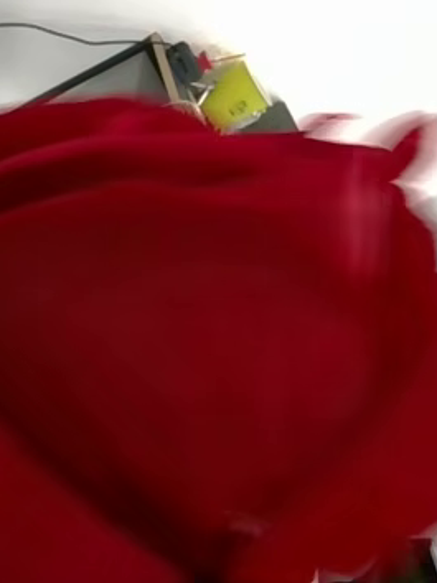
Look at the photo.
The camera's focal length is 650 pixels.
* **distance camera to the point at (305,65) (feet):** 7.6
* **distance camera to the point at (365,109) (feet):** 8.6
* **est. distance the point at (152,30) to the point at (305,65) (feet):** 1.9
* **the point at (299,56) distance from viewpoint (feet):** 7.5
